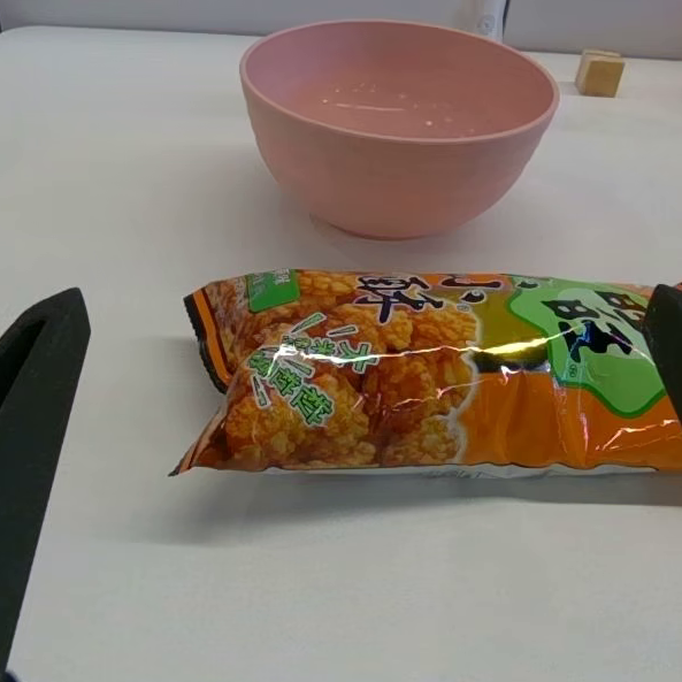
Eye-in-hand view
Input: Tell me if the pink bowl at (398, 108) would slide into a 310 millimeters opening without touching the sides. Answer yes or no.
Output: yes
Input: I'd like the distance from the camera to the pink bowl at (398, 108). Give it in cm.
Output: 41.8 centimeters
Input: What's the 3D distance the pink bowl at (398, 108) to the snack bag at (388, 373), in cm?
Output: 23.5 centimeters
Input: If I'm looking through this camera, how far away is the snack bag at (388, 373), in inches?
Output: 9.2 inches
